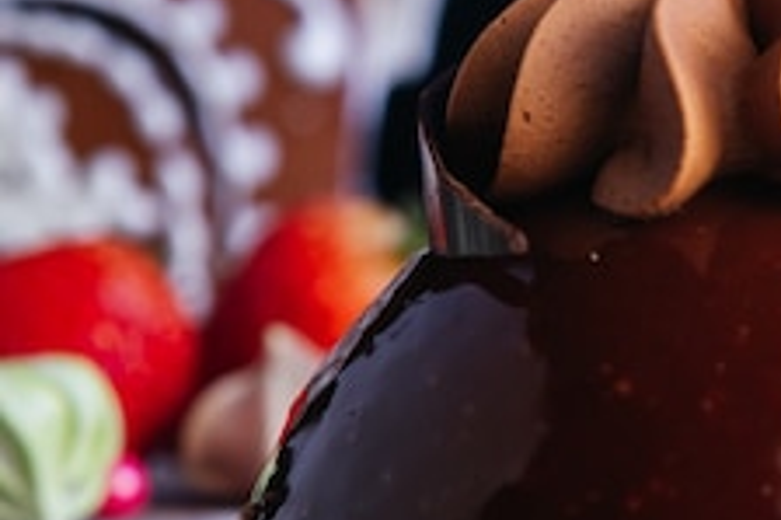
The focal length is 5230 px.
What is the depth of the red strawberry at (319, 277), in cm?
53.4
